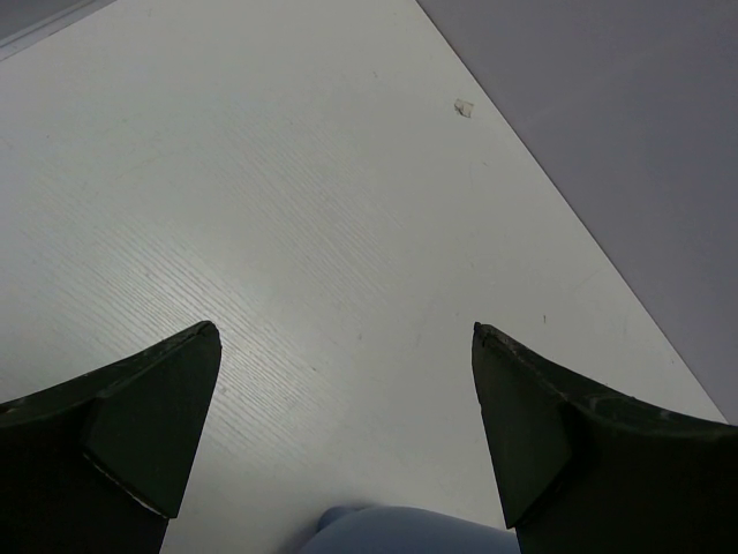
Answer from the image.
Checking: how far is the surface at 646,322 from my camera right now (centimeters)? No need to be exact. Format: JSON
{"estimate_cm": 65}
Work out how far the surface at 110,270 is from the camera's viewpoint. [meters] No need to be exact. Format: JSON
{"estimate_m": 0.30}
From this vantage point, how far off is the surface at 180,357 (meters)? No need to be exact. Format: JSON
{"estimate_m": 0.12}
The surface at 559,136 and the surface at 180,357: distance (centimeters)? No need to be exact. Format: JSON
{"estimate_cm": 55}
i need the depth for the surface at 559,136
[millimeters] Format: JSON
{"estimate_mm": 544}
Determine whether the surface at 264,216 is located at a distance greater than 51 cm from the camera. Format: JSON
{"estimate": false}
